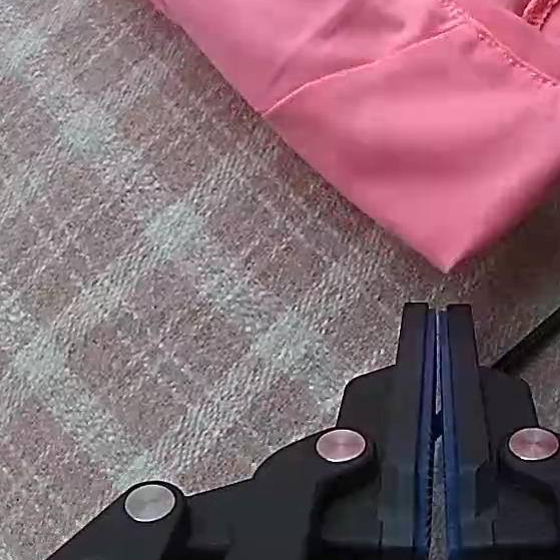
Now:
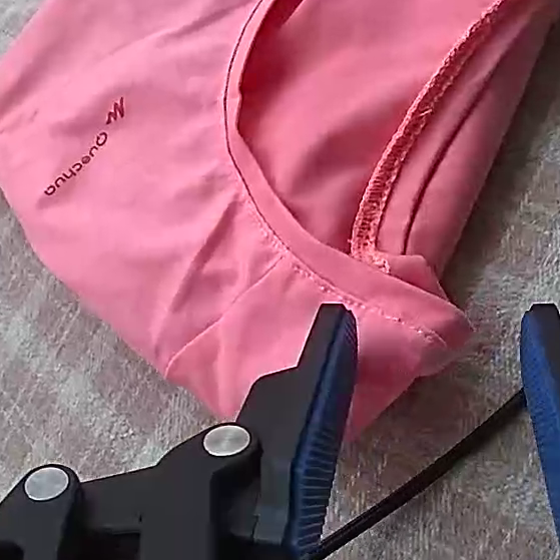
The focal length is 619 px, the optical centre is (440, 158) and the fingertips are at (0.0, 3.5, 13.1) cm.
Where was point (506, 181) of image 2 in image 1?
out of view
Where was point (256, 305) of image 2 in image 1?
[427, 58]
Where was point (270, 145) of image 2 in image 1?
out of view
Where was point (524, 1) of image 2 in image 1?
out of view
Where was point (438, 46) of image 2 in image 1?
out of view
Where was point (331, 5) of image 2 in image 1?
out of view
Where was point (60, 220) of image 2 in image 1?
out of view
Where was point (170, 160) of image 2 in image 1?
out of view
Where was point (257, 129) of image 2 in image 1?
out of view
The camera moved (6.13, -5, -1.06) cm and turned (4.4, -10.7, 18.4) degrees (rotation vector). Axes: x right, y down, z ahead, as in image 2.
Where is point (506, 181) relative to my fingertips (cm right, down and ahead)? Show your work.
Same point in image 1: out of view, so can't triangulate
Depth by eye ≈ 19.0 cm
Right of the camera = (x - centre x) * depth / focal length = (506 - 440) * 19.0 / 619 = 2.0 cm
Down from the camera = (y - centre y) * depth / focal length = (181 - 158) * 19.0 / 619 = 0.7 cm
Offset = (right, down, depth) - fingertips = (2.0, 0.7, 19.0) - (0.0, 3.5, 13.1) = (2.0, -2.8, 5.9) cm
Between the fingers? no
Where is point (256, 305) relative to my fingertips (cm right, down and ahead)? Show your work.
Same point in image 1: (427, 58)
Lens distortion: large, but it mostly cancels out here
Without the rotation = (427, 58) rotated by (-4.4, 10.7, -18.4) degrees = (518, 96)
Disparity in x = 518 - 256 = 262 px
Pixels from centre = 518 - 440 = 78 px
Depth = (focal length * move right - pixels from centre * move ahead) / disparity = (619 * 6.13 - 78 * (-1.06)) / 262 = (3794.47 - (-82.68)) / 262 = 3877.15 / 262 = 14.8 cm
Right of the camera ≈ -4.6 cm
Down from the camera ≈ 3.7 cm
Offset = (right, down, depth) - fingertips = (-4.6, 3.7, 14.8) - (0.0, 3.5, 13.1) = (-4.6, 0.2, 1.7) cm
Between the fingers? no
